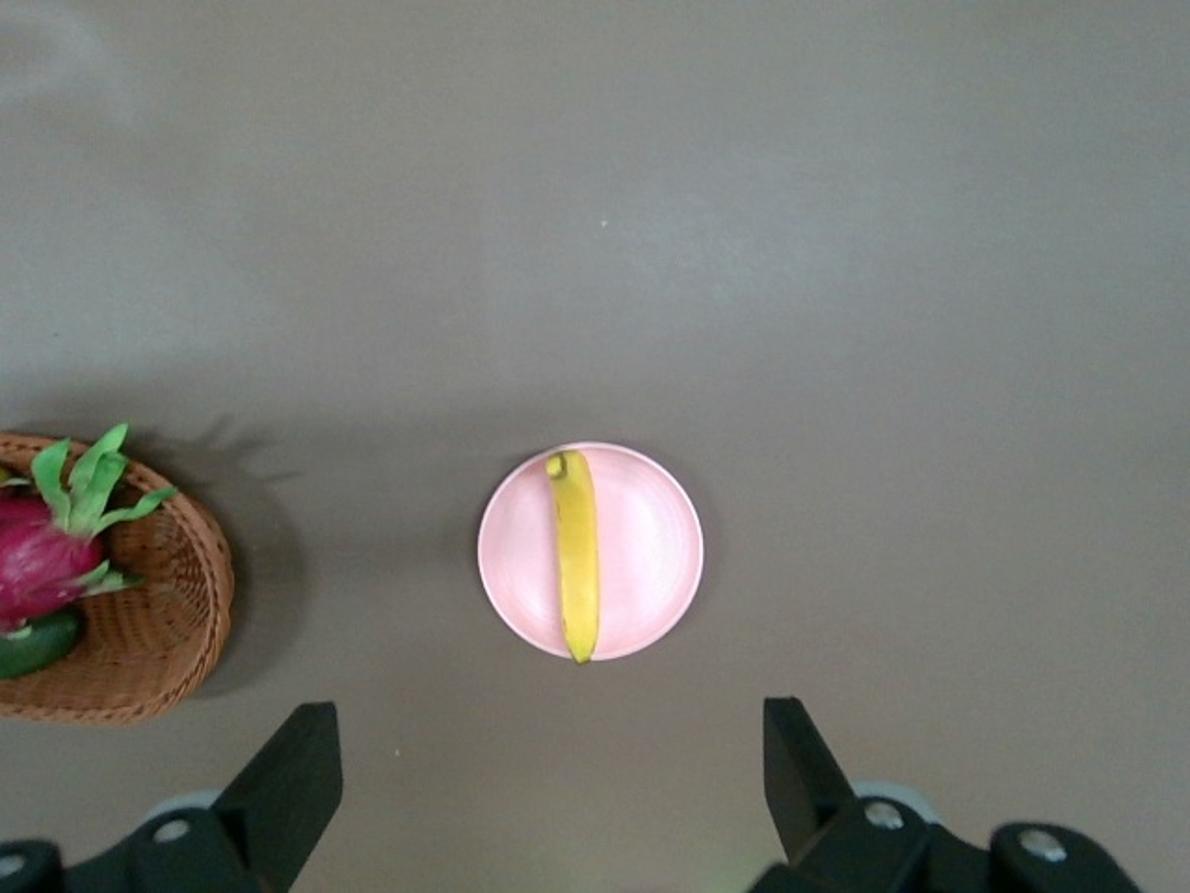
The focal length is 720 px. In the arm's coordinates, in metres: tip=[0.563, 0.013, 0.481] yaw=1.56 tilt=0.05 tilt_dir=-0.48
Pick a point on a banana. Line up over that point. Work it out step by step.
Banana: pixel (568, 469)
Where the gripper would land: (593, 431)
Gap right in the image ≈ -0.019 m
Gap up in the image ≈ -0.020 m
Image right, in the arm's axes = (cos(yaw), sin(yaw)) = (cos(1.56), sin(1.56)) = (0.011, 1.000)
Image up, in the arm's axes = (-sin(yaw), cos(yaw)) = (-1.000, 0.011)
Move = gap right * image right + gap up * image up = -0.019 * (0.011, 1.000) + (-0.020) * (-1.000, 0.011) = (0.020, -0.019) m
New position = tip + move = (0.563, 0.013) + (0.020, -0.019) = (0.583, -0.006) m
Length of the move = sqrt(0.020^2 + (-0.019)^2) = 0.028 m
Already lined up (within 0.02 m)? 0.028 >= 0.02, so no
